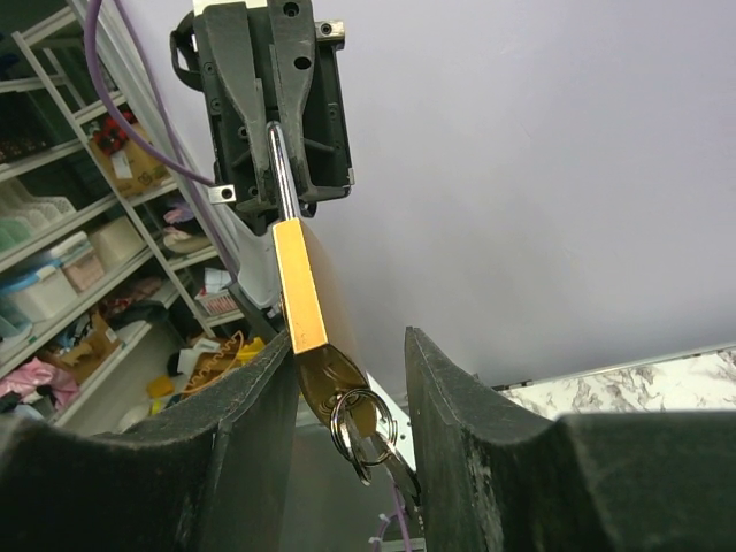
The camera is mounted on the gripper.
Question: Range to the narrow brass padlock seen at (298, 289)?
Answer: 4.9 in or so.

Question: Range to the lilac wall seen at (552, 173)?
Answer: 24.9 in or so.

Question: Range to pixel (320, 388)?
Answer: 5.0 in or so.

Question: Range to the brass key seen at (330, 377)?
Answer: 4.9 in or so.

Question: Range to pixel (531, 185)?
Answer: 25.4 in or so.

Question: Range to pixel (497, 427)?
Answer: 2.7 in or so.

